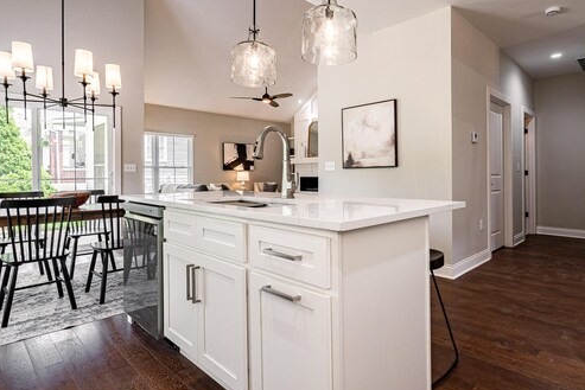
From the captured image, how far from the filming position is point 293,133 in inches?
405

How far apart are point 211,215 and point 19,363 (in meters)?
1.52

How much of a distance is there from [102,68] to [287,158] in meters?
4.24

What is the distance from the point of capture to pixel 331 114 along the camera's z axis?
424 cm

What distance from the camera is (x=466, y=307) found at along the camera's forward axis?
2597 mm

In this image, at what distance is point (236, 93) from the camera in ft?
27.5

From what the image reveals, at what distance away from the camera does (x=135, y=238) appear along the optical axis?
2355mm

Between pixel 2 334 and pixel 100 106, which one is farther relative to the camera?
pixel 100 106

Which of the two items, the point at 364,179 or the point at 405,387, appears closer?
the point at 405,387

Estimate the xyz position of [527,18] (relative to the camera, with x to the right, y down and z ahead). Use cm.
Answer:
(248, -186, 333)

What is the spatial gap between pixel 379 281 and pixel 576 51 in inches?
202

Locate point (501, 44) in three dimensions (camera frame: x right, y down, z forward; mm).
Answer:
(2650, -1911, 4046)

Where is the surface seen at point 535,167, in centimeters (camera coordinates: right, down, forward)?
(416, -47, 554)

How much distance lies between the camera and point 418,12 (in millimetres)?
3258

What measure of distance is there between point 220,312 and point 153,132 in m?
7.35

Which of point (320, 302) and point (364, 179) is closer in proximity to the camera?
point (320, 302)

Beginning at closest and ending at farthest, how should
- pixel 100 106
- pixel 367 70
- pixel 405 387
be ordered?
1. pixel 405 387
2. pixel 367 70
3. pixel 100 106

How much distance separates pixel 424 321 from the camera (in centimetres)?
149

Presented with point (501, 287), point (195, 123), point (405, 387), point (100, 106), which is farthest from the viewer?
point (195, 123)

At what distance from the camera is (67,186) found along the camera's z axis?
4916 mm

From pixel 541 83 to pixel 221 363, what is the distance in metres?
6.56

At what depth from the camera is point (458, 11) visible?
3208 mm

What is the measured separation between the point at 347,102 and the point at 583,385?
3253mm
